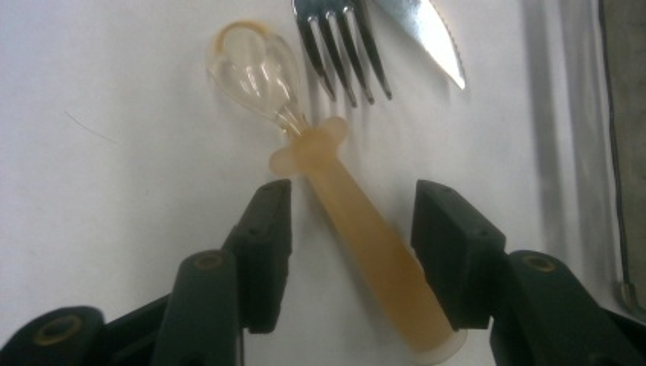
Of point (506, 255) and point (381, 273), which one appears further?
point (381, 273)

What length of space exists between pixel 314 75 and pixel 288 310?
83 millimetres

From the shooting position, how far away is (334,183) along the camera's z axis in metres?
0.110

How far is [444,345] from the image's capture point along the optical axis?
0.096m

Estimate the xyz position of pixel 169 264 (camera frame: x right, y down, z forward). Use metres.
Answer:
(-0.055, 0.029, 0.118)

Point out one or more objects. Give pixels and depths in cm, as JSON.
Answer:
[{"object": "amber plastic spoon", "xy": [358, 221], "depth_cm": 11.1}]

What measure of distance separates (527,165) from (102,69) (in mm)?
155

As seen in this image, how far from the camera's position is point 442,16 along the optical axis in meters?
0.116

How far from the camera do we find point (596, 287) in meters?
0.113

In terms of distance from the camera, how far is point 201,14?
11.8 cm

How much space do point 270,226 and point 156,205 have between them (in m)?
0.066

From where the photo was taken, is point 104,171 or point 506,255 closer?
point 506,255

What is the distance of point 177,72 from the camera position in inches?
4.65

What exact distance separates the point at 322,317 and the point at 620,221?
0.105m

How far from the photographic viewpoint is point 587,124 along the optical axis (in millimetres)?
113

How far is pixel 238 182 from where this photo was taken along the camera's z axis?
0.117m

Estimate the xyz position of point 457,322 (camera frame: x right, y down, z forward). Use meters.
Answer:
(0.030, 0.031, 0.073)
